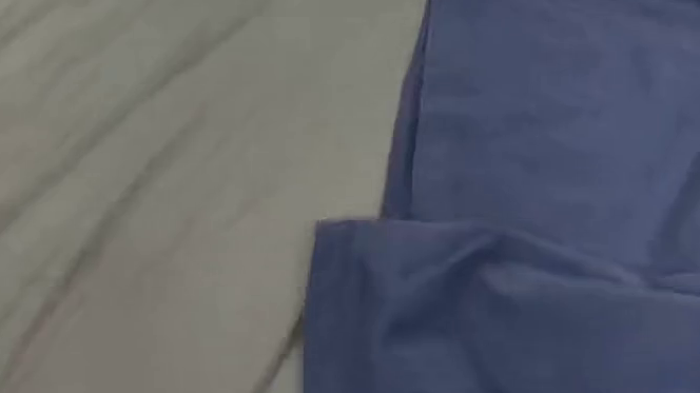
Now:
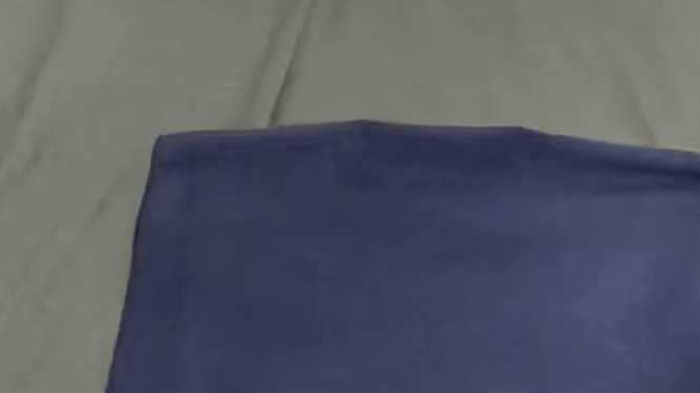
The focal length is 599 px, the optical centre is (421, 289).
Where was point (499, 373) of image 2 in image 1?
[677, 194]
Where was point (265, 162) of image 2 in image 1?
[501, 37]
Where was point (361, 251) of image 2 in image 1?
[577, 103]
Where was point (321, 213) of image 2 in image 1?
[547, 75]
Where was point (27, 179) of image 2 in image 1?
[298, 14]
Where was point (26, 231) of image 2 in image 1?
[303, 46]
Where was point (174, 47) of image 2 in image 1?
out of view
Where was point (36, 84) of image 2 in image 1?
out of view
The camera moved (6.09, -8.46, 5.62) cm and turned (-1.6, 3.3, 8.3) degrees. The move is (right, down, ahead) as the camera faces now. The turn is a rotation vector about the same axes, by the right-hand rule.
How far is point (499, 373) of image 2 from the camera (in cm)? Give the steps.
In image 1: (677, 194)
Lens distortion: too large to triangulate
Estimated depth ≈ 17.8 cm
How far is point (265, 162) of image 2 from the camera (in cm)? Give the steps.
In image 1: (501, 37)
Lens distortion: too large to triangulate
Estimated depth ≈ 21.0 cm
